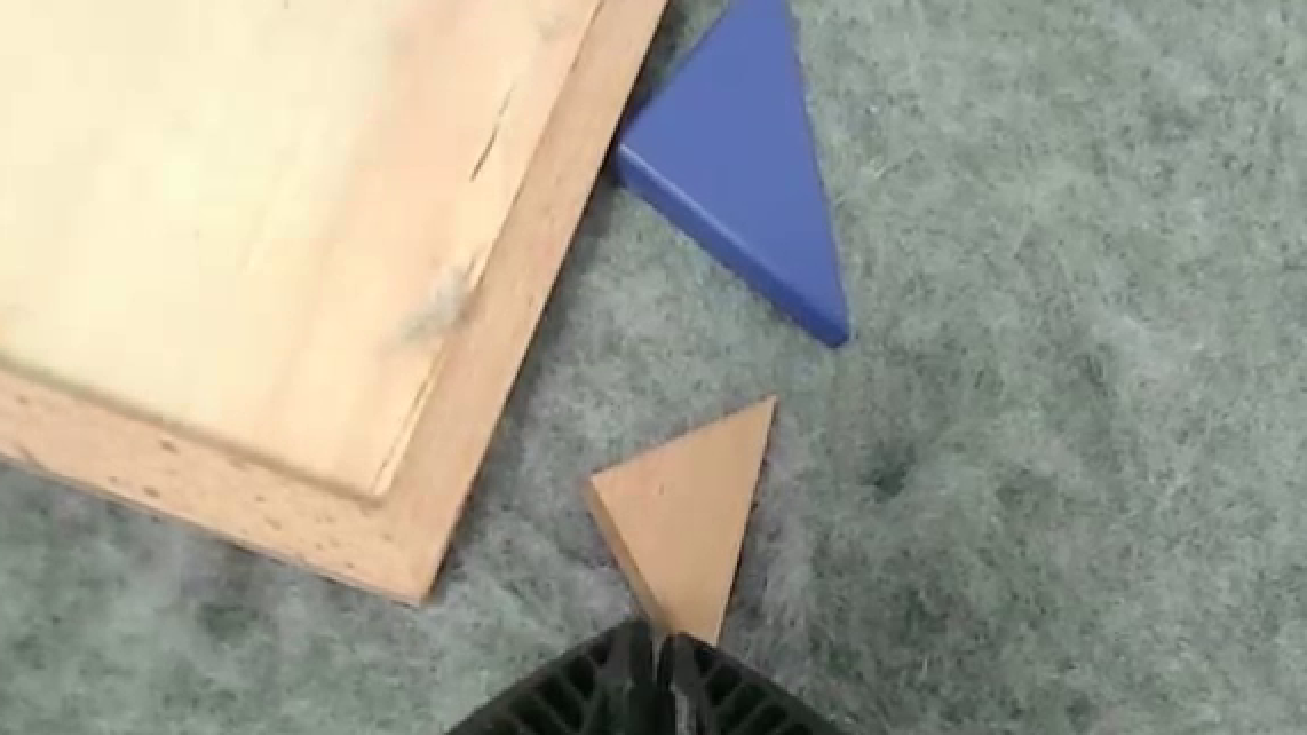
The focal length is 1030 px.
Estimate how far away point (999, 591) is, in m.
0.177
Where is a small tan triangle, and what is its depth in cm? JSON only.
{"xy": [685, 507], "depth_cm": 15.5}
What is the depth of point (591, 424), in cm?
16.0
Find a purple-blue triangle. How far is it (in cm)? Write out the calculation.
Position in the image: (747, 163)
Edge pixels: (626, 187), (815, 151)
Span in the image = sqrt((815 - 626)**2 + (187 - 151)**2) = 192 px
Real span ~ 3.3 cm
Distance = focal length * real span / span in the image = 1030 * 3.3 / 192 = 17.7 cm
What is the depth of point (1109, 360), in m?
0.194
